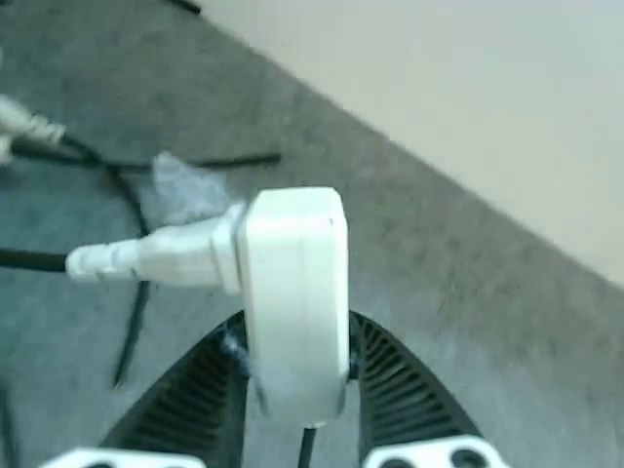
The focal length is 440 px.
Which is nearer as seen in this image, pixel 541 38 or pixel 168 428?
pixel 168 428

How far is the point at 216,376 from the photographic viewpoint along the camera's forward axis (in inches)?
3.71

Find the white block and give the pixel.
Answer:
(293,283)

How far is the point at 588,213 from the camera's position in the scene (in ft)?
1.00

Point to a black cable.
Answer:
[29, 259]

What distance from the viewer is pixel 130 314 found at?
0.679 feet

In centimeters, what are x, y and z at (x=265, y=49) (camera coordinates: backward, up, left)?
(-29.7, 12.5, 3.9)

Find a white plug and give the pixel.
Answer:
(157,255)

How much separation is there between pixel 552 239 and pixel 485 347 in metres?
0.12

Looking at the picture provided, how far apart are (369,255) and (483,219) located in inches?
4.26

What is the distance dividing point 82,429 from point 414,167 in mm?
251

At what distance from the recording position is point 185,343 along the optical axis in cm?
21.3

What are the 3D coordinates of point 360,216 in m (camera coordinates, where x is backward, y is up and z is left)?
(-0.283, 0.011, -0.024)

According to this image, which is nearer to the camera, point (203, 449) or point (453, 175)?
point (203, 449)

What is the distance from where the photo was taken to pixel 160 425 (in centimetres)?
8.1

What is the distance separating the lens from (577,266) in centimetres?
35.6

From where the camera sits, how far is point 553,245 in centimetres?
35.1

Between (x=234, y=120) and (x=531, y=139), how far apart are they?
0.18 m

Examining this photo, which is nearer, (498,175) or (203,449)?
(203,449)

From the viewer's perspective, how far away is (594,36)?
0.690 ft
